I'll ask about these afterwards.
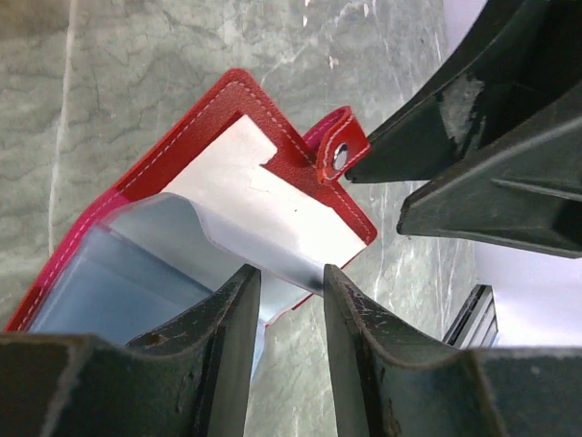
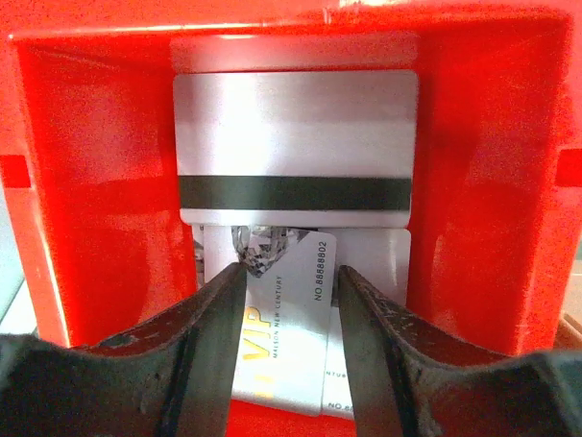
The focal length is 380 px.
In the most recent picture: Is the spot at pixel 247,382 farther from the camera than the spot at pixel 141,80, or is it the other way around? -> The spot at pixel 247,382.
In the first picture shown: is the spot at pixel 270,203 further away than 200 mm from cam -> No.
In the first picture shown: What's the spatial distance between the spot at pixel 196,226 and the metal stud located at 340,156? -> 57 mm.
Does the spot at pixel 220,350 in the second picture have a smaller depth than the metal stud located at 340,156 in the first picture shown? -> Yes.
